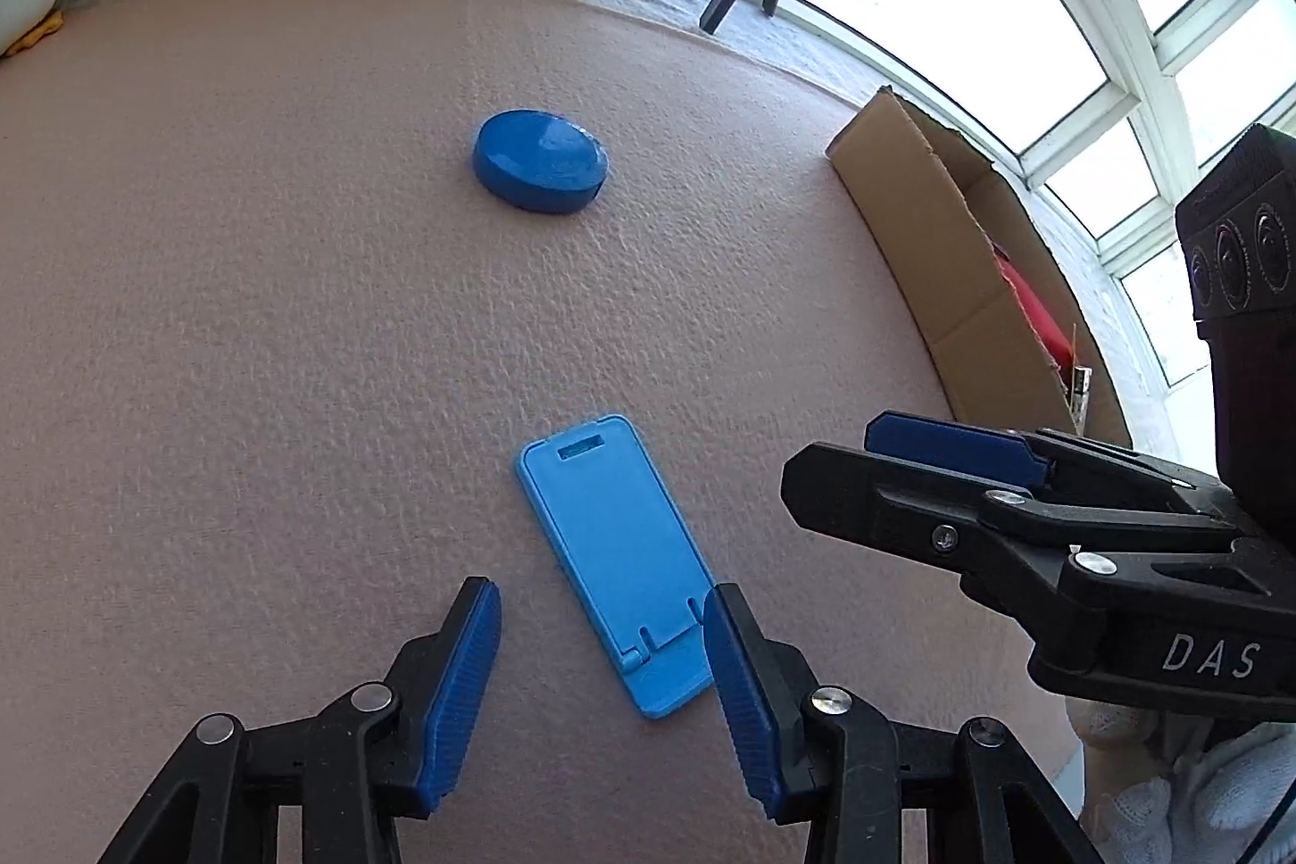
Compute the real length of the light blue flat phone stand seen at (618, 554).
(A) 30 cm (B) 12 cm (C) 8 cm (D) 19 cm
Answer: C
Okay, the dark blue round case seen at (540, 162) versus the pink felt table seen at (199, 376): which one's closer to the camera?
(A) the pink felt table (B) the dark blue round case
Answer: A
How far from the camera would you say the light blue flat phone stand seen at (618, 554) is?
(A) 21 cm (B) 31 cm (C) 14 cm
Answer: C
